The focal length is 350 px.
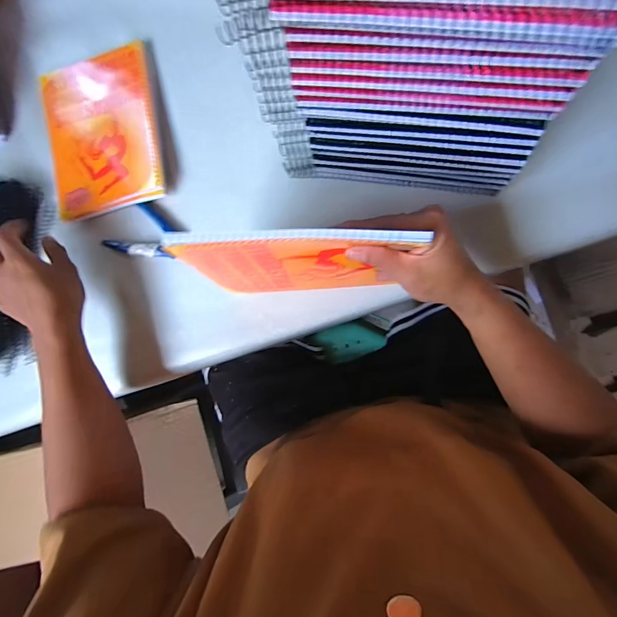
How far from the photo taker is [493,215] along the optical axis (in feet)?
1.218

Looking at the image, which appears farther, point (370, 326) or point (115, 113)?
point (370, 326)

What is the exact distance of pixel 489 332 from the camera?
0.974 feet

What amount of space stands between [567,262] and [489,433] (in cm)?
87.5

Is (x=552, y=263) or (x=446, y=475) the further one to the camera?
(x=552, y=263)

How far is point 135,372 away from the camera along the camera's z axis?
0.421 metres

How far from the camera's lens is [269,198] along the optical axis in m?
0.427

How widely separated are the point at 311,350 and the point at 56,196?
0.419m

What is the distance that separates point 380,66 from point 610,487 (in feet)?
1.085

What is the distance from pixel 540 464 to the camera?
0.250 meters

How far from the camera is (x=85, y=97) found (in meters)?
0.443

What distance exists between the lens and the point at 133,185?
0.423 m

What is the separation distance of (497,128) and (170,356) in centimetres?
40.1

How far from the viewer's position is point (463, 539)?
0.209 m

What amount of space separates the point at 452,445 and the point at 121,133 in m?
0.502

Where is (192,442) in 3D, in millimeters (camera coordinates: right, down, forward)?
(-219, 253, 661)

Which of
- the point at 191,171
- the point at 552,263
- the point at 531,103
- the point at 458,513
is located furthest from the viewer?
the point at 552,263

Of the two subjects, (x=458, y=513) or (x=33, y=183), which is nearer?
(x=458, y=513)

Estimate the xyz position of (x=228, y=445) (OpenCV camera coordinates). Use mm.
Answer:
(-127, 217, 556)

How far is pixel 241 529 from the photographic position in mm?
264

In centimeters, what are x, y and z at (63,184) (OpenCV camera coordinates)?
(-31.1, -15.8, 44.5)

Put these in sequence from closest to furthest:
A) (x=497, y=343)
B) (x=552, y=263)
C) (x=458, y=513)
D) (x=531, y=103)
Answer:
(x=458, y=513)
(x=531, y=103)
(x=497, y=343)
(x=552, y=263)

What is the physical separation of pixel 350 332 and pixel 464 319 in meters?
0.317
